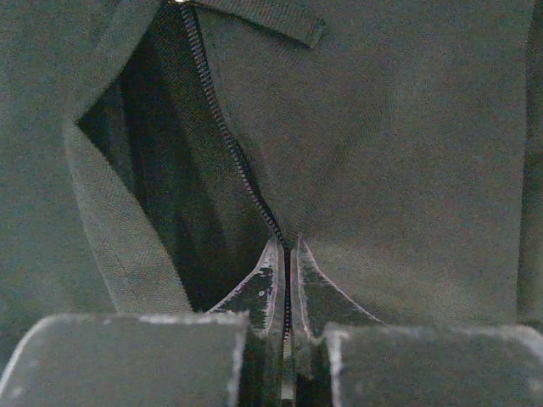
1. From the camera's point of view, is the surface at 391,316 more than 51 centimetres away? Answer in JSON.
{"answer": false}
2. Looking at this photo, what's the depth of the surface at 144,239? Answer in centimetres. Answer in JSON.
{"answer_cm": 15.7}
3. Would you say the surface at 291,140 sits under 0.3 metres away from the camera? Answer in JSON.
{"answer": true}
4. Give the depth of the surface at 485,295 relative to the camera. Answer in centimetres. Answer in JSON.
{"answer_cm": 21.4}
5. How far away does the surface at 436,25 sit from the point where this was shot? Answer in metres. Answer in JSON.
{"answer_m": 0.165}
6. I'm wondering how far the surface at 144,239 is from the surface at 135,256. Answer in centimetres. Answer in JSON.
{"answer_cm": 0.9}
